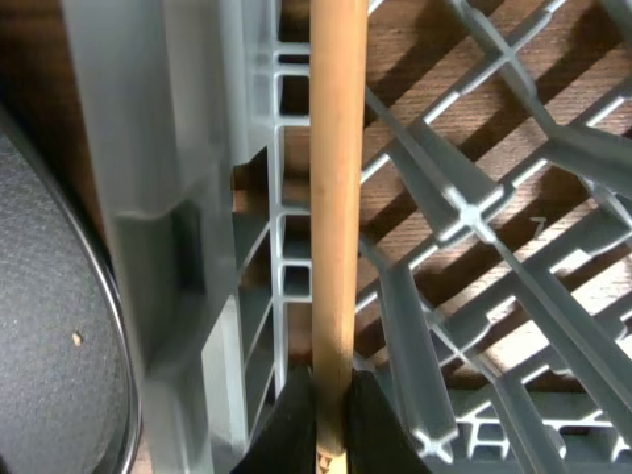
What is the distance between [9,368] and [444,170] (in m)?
0.228

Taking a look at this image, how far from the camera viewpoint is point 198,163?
8.8 cm

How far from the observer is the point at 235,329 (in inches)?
4.70

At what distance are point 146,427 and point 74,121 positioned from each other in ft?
0.422

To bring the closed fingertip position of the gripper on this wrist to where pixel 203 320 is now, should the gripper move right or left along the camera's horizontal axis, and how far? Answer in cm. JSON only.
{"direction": "left", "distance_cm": 2.7}

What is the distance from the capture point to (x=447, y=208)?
7.5cm

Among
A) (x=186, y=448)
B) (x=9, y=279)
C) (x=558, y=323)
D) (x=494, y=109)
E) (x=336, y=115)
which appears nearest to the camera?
(x=336, y=115)

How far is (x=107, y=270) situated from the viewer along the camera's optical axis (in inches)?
7.01

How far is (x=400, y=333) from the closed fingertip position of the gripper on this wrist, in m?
0.036

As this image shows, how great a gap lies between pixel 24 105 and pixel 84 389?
13.3cm

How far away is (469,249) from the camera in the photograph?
0.173m

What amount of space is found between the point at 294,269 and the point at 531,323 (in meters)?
0.109

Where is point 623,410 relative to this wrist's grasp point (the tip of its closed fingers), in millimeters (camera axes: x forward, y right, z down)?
(7, 73, 8)

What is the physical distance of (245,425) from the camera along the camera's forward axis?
13.7 centimetres

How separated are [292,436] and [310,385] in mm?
22

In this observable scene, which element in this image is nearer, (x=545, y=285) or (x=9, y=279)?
(x=545, y=285)

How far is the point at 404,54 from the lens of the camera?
0.145 metres

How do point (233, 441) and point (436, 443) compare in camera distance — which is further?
point (233, 441)

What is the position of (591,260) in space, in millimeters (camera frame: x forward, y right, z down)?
(173, 115, 10)

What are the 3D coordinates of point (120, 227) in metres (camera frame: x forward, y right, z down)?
(0.068, -0.030, -0.002)

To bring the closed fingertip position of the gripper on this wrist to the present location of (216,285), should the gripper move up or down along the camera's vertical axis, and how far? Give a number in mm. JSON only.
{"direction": "up", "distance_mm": 24}

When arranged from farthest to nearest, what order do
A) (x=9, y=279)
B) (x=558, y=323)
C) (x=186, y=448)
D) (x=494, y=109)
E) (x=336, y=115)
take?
(x=9, y=279) → (x=494, y=109) → (x=558, y=323) → (x=186, y=448) → (x=336, y=115)

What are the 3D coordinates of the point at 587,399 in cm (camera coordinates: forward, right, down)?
(19.1, 12.6, 7.5)

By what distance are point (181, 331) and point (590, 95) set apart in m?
0.155

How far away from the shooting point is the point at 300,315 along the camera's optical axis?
0.613ft

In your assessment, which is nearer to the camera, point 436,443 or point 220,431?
point 436,443

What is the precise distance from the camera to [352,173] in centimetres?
6.7
